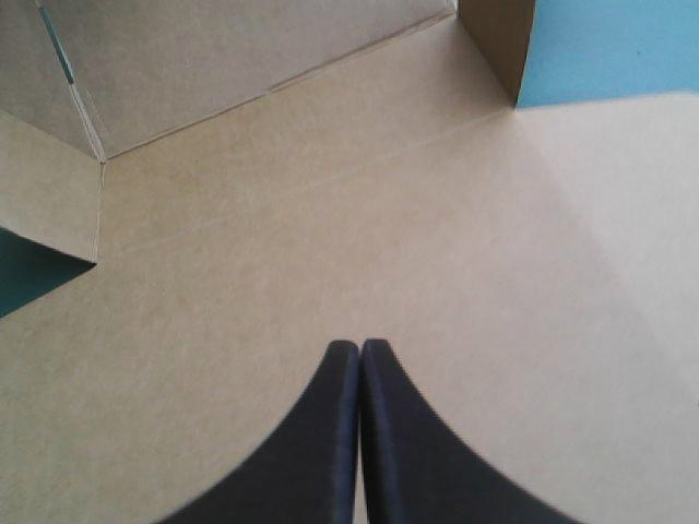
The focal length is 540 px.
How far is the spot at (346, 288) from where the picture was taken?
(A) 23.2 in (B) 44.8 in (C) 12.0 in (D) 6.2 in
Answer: (C) 12.0 in
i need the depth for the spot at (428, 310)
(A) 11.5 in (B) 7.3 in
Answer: (A) 11.5 in
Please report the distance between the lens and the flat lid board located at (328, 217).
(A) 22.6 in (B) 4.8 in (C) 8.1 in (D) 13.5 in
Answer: (D) 13.5 in
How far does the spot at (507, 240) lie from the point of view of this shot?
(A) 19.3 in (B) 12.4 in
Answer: (B) 12.4 in
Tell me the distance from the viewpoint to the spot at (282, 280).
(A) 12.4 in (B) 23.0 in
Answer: (A) 12.4 in
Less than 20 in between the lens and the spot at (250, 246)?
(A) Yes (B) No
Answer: (A) Yes
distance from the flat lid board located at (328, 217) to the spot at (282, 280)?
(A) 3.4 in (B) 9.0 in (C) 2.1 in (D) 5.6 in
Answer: (C) 2.1 in
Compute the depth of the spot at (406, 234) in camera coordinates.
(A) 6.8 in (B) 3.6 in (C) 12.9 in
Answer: (C) 12.9 in
